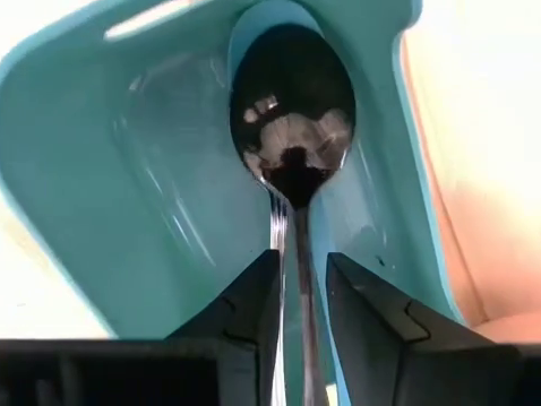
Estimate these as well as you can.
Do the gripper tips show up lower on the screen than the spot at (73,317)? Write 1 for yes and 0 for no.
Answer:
0.
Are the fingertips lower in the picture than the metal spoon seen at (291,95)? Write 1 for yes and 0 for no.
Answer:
1.
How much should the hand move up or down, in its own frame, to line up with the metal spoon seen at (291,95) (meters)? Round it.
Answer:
Up: 0.05 meters.
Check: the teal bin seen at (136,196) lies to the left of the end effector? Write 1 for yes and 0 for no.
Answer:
1
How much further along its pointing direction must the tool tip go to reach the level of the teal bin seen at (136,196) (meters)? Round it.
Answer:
0.03 meters.
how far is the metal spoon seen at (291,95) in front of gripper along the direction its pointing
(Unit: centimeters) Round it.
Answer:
2 centimeters.
